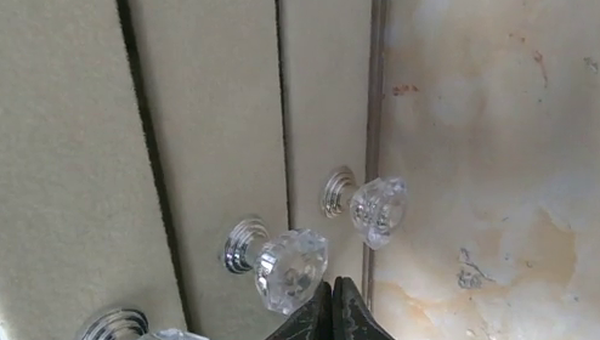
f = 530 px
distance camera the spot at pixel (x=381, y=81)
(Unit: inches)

Approx. 5.5 in.

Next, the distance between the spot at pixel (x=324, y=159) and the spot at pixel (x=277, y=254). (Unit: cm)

Approx. 3.0 cm.

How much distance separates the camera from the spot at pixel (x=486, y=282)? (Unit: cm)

Approx. 13.9 cm.

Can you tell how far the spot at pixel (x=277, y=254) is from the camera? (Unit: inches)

Approx. 4.3 in.

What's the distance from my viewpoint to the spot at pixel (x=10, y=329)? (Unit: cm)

Approx. 7.7 cm.

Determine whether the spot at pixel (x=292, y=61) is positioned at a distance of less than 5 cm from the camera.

No.

